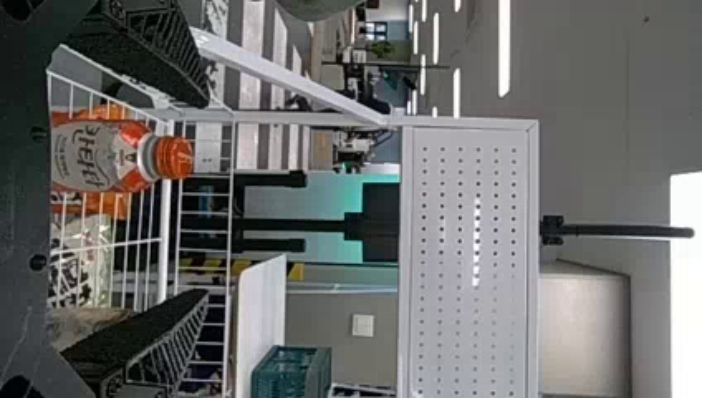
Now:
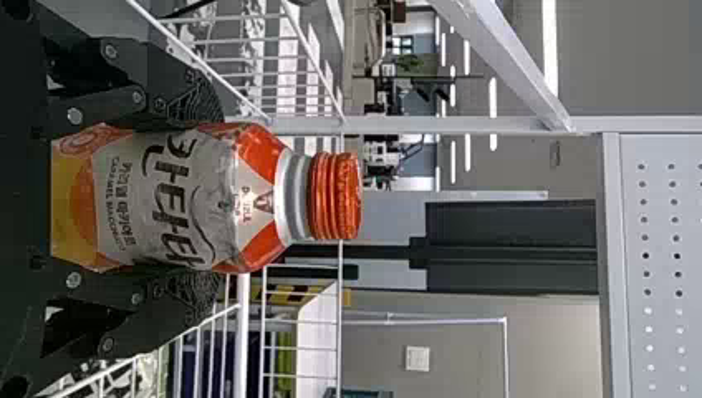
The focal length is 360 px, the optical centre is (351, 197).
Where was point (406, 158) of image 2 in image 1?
[376, 144]
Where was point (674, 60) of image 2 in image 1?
[598, 62]
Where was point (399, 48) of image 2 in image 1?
[373, 34]
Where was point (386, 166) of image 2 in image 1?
[357, 152]
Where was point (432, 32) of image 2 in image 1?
[406, 19]
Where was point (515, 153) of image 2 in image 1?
hidden
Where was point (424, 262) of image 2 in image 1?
[357, 234]
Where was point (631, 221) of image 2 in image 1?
[417, 184]
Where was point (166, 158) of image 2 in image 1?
[90, 135]
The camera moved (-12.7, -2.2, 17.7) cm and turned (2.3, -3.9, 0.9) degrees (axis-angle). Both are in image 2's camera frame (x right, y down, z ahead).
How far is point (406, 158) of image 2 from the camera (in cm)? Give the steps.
Same point in image 1: (376, 144)
Lens distortion: small
Corrected for the turn = (376, 144) rotated by (-2.3, 3.9, -0.9) degrees = (400, 158)
Shift in x = 400 - 406 = -6 px, too small to triangulate
Depth ≈ 806.4 cm
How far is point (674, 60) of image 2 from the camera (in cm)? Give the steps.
Same point in image 1: (598, 62)
Lens distortion: small
Corrected for the turn = (598, 62) rotated by (-2.3, 3.9, -0.9) degrees = (630, 68)
Shift in x = 630 - 674 = -44 px
Pixels from centre = 630 - 351 = 279 px
Depth = (focal length × move right - pixels from centre × move ahead) / shift = (360 × (-12.7) - 279 × 17.7) / (-44) = (-4572 - 4938.3) / (-44) = -9510.3 / (-44) = 216.1 cm
